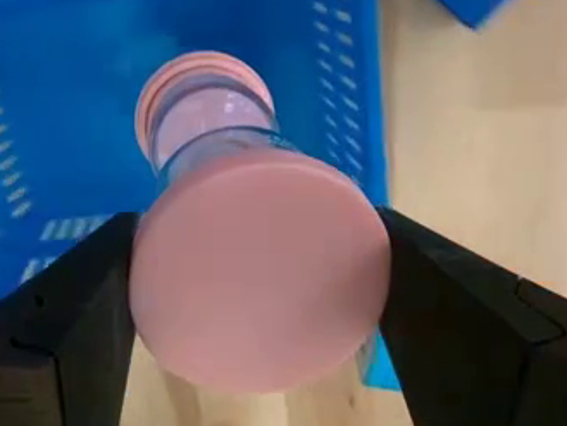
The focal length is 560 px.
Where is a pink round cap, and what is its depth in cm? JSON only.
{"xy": [261, 244], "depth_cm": 8.9}
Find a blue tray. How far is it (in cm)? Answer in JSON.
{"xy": [16, 57], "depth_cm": 22.3}
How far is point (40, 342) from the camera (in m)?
0.062
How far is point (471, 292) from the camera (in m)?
0.070
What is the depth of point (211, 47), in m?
0.220
